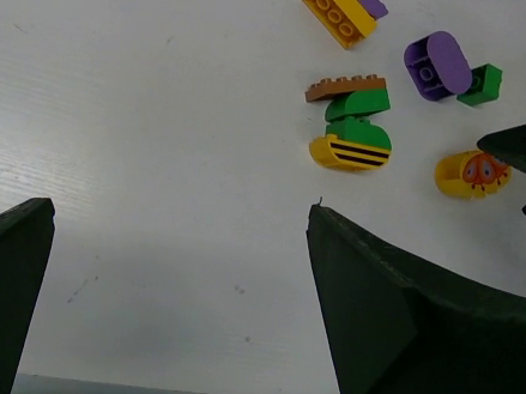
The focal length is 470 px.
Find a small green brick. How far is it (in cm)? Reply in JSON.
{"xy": [488, 77], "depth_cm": 44.9}
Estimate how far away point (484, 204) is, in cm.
46.9
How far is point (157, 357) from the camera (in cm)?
35.7
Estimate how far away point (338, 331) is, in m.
0.116
